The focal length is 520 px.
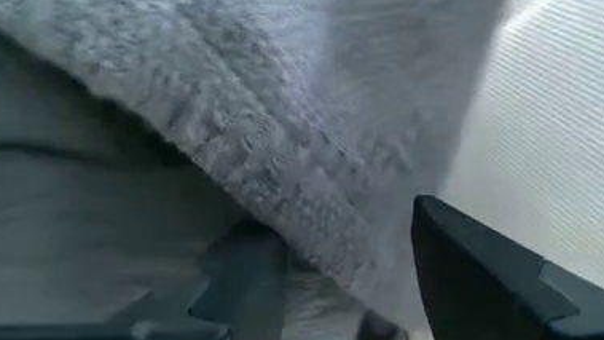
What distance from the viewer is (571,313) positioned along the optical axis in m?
0.061

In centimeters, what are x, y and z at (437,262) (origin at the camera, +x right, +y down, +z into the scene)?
(2.3, 1.6, 9.0)

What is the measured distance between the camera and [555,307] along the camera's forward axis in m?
0.062

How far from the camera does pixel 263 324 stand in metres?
0.075

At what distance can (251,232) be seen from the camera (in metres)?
0.086

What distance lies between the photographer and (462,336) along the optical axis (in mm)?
82

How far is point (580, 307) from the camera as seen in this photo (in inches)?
2.46

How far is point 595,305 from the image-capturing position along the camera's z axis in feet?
0.207

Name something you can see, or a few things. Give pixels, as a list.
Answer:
- dark grey towel (324, 219)

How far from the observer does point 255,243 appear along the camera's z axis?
0.267 feet
